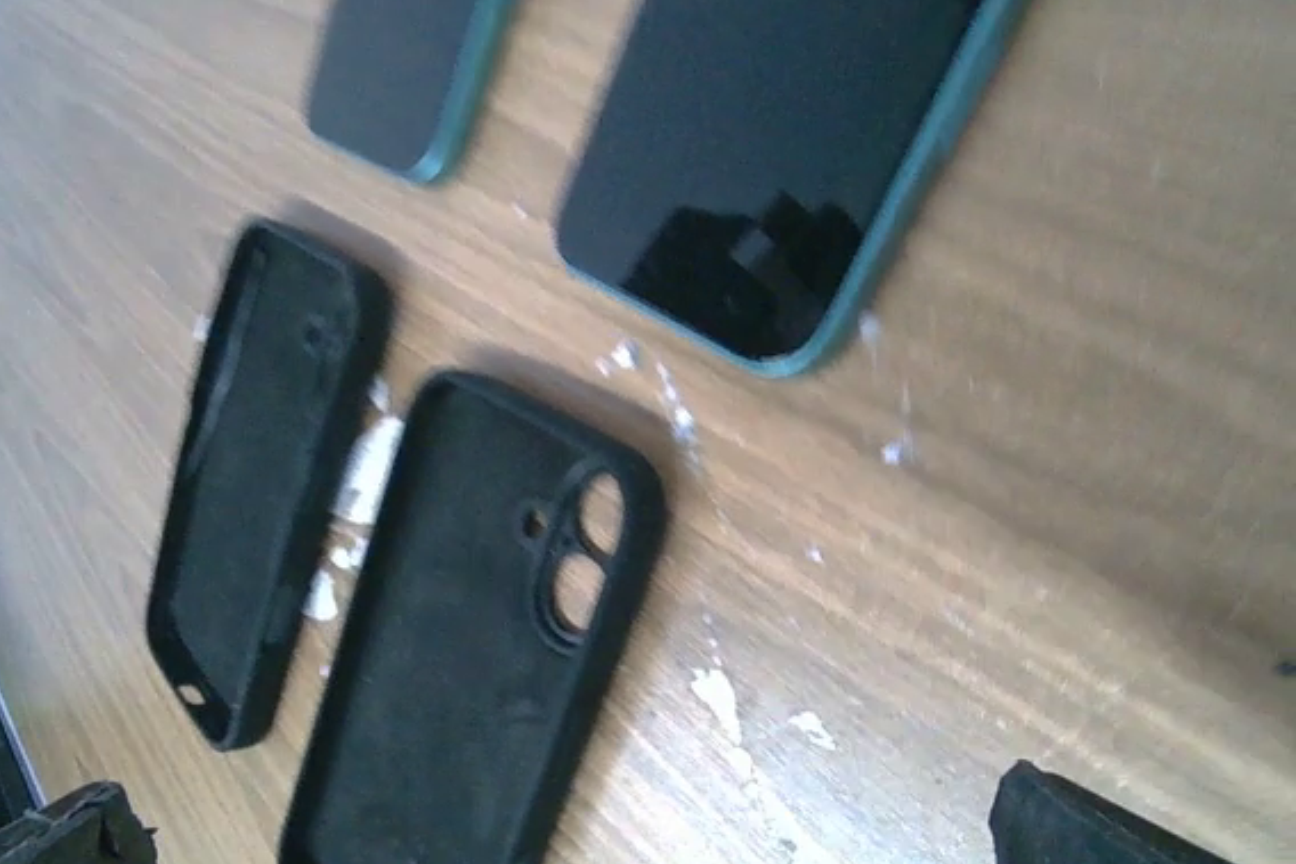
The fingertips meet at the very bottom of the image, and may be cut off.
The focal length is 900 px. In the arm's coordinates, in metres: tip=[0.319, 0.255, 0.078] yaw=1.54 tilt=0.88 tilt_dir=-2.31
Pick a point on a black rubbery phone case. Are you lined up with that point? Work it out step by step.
Black rubbery phone case: pixel (462, 701)
Spot straight below the gripper: (855, 742)
Gap right in the image ≈ -0.095 m
Gap up in the image ≈ -0.001 m
Image right, in the arm's axes = (cos(yaw), sin(yaw)) = (cos(1.54), sin(1.54)) = (0.031, 1.000)
Image up, in the arm's axes = (-sin(yaw), cos(yaw)) = (-1.000, 0.031)
Move = gap right × image right + gap up × image up = -0.095 × (0.031, 1.000) + (-0.001) × (-1.000, 0.031) = (-0.002, -0.095) m
New position = tip + move = (0.319, 0.255) + (-0.002, -0.095) = (0.317, 0.160) m
Distance to move = √((-0.002)² + (-0.095)²) = 0.095 m
Lined up (within 0.02 m)? 0.095 ≥ 0.02, so no
